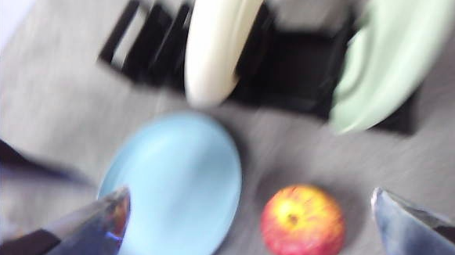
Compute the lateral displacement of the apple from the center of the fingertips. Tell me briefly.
Approximately 4.2 cm to the right.
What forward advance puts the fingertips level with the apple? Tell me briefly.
Roughly 13.3 cm ahead of the tips.
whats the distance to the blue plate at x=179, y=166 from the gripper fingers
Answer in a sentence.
It measures 32.6 cm.
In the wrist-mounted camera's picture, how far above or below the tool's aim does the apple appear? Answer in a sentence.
You need 11.2 cm down.
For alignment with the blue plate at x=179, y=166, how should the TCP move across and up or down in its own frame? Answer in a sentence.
Shift 9.4 cm to the left and 13.2 cm down.
